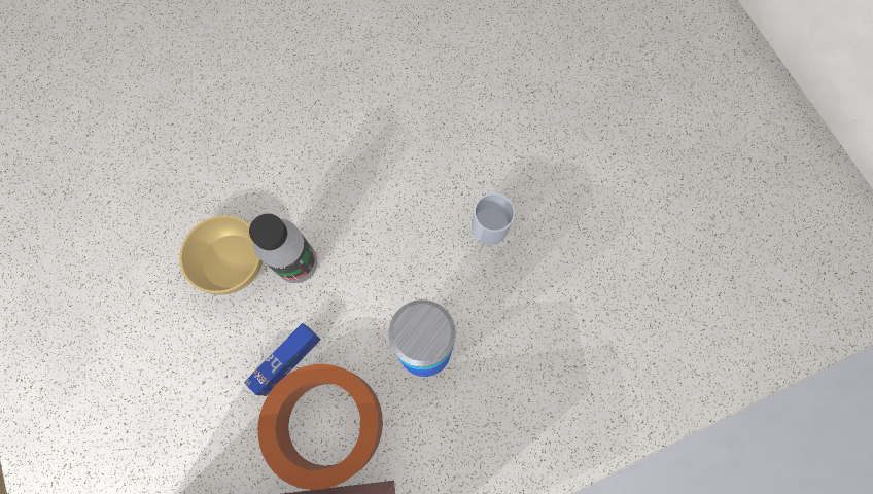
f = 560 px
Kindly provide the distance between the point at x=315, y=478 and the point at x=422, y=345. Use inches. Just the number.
7

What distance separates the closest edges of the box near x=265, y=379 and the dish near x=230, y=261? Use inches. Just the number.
3

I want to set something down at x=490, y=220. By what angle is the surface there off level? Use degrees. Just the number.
0

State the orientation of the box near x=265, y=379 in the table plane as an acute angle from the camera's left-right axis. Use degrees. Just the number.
48

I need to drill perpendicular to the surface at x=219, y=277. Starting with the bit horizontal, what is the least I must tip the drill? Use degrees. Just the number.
90

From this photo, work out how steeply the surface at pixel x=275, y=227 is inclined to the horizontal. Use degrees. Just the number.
0

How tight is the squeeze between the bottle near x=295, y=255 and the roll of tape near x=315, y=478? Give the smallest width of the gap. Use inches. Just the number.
4

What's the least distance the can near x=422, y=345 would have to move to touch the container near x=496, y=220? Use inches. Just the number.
4

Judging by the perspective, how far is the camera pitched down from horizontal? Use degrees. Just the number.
74

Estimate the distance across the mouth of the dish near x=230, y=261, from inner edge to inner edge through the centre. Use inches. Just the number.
3

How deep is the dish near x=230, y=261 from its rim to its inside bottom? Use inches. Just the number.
1

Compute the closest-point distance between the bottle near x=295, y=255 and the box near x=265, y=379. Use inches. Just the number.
2

